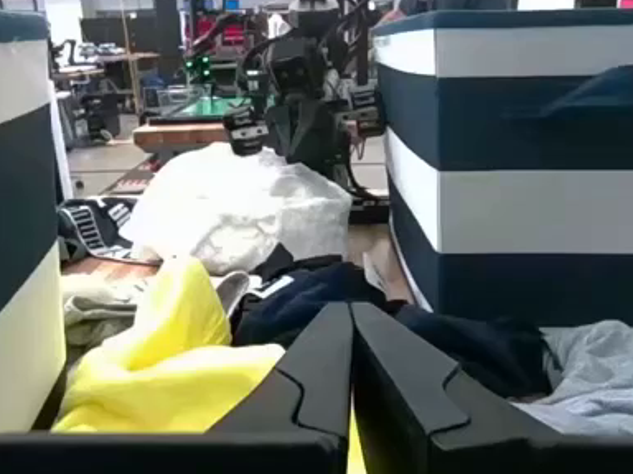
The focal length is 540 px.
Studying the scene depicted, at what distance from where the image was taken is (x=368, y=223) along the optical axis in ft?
2.57

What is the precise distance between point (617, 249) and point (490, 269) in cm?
9.6

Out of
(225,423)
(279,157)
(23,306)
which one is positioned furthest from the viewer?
(279,157)

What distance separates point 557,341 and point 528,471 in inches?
16.29

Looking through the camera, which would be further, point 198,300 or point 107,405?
point 198,300

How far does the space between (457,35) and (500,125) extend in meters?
0.07

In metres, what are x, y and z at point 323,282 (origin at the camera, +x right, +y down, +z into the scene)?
(0.005, 0.036, 0.424)

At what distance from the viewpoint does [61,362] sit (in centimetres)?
29.7

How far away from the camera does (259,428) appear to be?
0.06m

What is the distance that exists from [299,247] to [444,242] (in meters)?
0.18

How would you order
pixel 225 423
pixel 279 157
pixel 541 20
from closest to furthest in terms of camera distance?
pixel 225 423 < pixel 541 20 < pixel 279 157

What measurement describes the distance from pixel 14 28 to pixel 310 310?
0.26m

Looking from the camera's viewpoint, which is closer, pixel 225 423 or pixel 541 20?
pixel 225 423

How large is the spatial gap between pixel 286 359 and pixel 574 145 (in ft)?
1.18

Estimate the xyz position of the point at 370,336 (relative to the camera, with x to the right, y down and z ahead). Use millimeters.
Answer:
(9, 16, 87)

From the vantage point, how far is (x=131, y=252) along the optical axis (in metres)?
0.66

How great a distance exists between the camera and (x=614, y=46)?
346 millimetres

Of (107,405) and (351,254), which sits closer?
(107,405)

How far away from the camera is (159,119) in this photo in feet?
6.60

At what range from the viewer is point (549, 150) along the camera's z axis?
37.8cm

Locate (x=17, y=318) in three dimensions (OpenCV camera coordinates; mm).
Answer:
(-131, 36, 229)

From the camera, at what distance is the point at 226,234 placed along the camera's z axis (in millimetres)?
562

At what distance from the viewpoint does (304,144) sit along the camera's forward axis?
1.884ft
